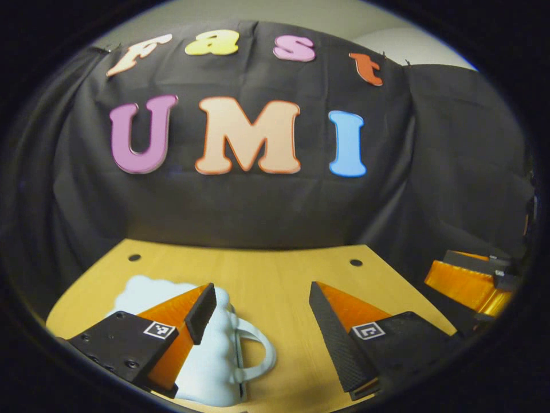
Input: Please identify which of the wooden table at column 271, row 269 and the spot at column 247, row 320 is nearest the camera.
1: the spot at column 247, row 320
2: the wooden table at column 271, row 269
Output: 1: the spot at column 247, row 320
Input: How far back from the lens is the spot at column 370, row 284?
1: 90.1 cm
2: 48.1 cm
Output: 2: 48.1 cm
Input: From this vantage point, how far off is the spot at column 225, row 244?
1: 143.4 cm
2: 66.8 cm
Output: 2: 66.8 cm
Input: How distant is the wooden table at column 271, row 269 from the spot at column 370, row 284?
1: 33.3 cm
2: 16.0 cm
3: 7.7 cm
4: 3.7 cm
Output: 1: 33.3 cm
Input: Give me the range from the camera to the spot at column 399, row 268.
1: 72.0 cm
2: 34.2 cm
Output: 1: 72.0 cm
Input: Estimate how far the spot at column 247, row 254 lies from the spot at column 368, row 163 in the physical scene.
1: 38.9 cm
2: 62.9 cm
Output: 2: 62.9 cm
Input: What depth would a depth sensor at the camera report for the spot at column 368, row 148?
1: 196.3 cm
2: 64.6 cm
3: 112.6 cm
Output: 2: 64.6 cm
